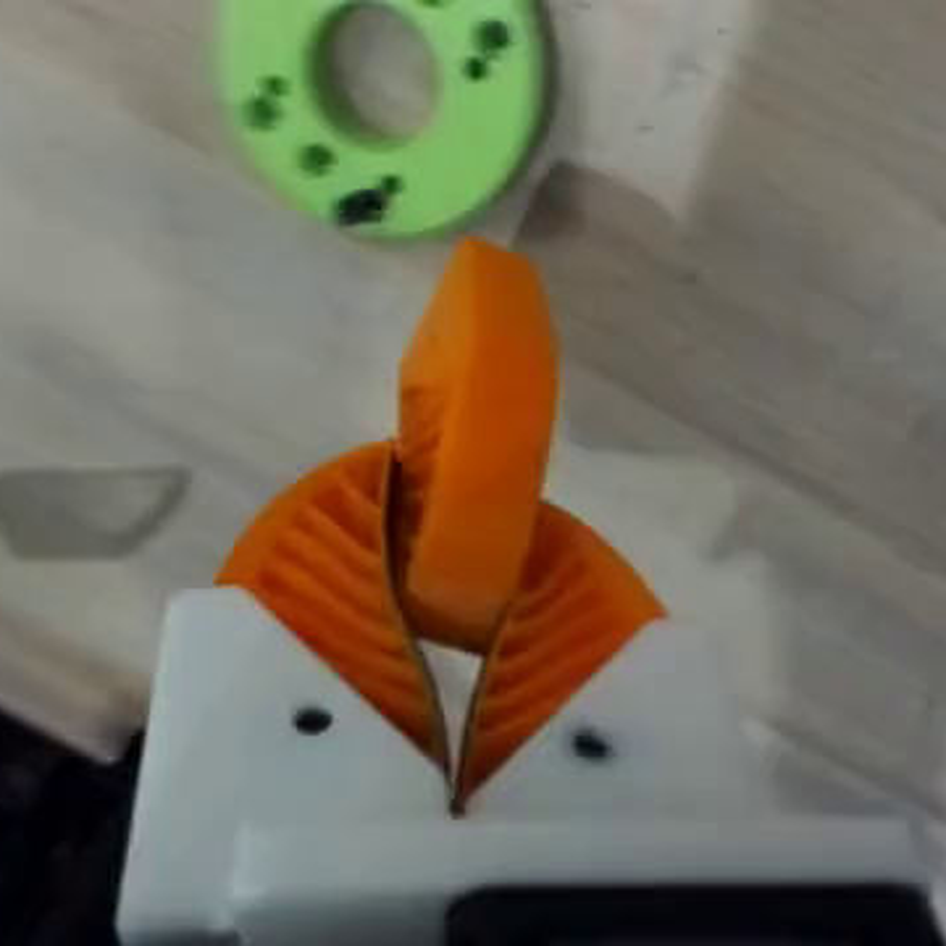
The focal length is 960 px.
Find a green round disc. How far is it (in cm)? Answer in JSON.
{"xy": [395, 187], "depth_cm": 27.5}
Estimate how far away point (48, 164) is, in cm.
31.1
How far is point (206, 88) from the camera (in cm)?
28.8
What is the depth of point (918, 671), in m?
0.330
